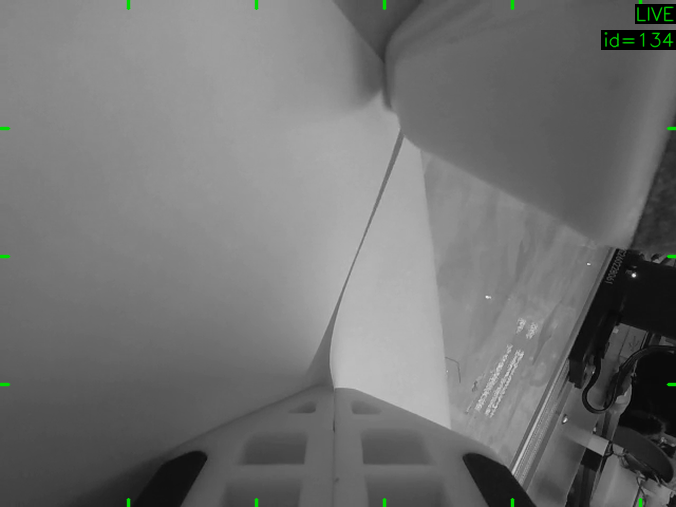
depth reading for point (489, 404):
195 mm
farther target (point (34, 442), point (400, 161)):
point (400, 161)
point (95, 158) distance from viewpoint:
47 mm
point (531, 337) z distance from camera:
223 mm
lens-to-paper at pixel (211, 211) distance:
60 mm
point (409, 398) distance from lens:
126 mm
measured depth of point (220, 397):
71 mm
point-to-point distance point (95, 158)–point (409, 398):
108 mm
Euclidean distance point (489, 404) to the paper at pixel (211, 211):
180 mm
